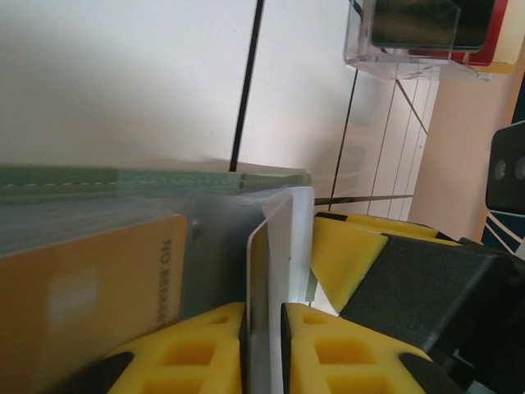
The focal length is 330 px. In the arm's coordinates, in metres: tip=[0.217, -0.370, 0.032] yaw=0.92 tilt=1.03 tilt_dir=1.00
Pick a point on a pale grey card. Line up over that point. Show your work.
Pale grey card: pixel (265, 263)
Going straight down, the gripper lands at: (262, 315)
Error right in the picture ≈ 0.011 m
Error up in the picture ≈ 0.011 m
Picture right, in the arm's axes = (cos(yaw), sin(yaw)) = (cos(0.92), sin(0.92)) = (0.606, 0.796)
Picture up, in the arm's axes = (-sin(yaw), cos(yaw)) = (-0.796, 0.606)
Move = error right * picture right + error up * picture up = 0.011 * (0.606, 0.796) + 0.011 * (-0.796, 0.606) = (-0.002, 0.015) m
New position = tip + move = (0.217, -0.370) + (-0.002, 0.015) = (0.215, -0.355) m
Length of the move = sqrt((-0.002)^2 + 0.015^2) = 0.015 m
Lined up already (within 0.02 m)? 0.015 < 0.02, so yes
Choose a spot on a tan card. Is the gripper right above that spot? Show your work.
Tan card: pixel (90, 304)
Going straight down, the gripper lands at: (262, 315)
Error right in the picture ≈ -0.040 m
Error up in the picture ≈ 0.028 m
Picture right, in the arm's axes = (cos(yaw), sin(yaw)) = (cos(0.92), sin(0.92)) = (0.606, 0.796)
Picture up, in the arm's axes = (-sin(yaw), cos(yaw)) = (-0.796, 0.606)
Move = error right * picture right + error up * picture up = -0.040 * (0.606, 0.796) + 0.028 * (-0.796, 0.606) = (-0.047, -0.015) m
New position = tip + move = (0.217, -0.370) + (-0.047, -0.015) = (0.170, -0.385) m
Length of the move = sqrt((-0.047)^2 + (-0.015)^2) = 0.049 m
Lined up (within 0.02 m)? 0.049 >= 0.02, so no
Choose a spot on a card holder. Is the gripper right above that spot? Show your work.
Card holder: pixel (164, 177)
Going straight down, the gripper lands at: (262, 315)
Error right in the picture ≈ -0.011 m
Error up in the picture ≈ 0.042 m
Picture right, in the arm's axes = (cos(yaw), sin(yaw)) = (cos(0.92), sin(0.92)) = (0.606, 0.796)
Picture up, in the arm's axes = (-sin(yaw), cos(yaw)) = (-0.796, 0.606)
Move = error right * picture right + error up * picture up = -0.011 * (0.606, 0.796) + 0.042 * (-0.796, 0.606) = (-0.040, 0.017) m
New position = tip + move = (0.217, -0.370) + (-0.040, 0.017) = (0.177, -0.353) m
Length of the move = sqrt((-0.040)^2 + 0.017^2) = 0.043 m
Lined up (within 0.02 m)? 0.043 >= 0.02, so no
